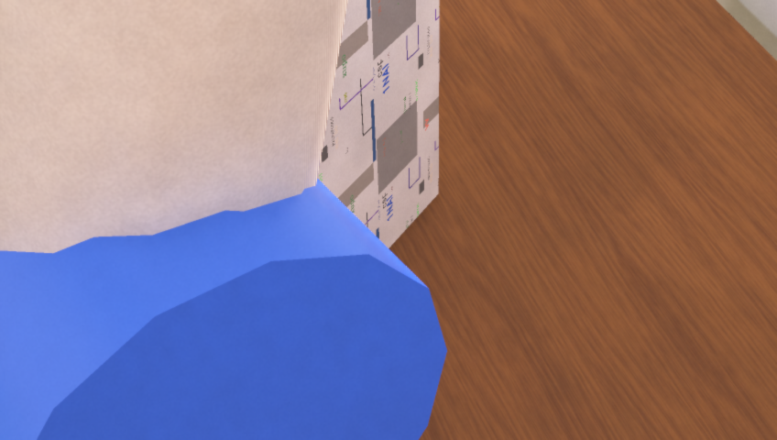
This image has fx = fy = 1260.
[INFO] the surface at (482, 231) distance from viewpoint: 0.56 m
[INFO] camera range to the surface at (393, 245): 0.55 m
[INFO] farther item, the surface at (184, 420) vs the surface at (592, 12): the surface at (592, 12)
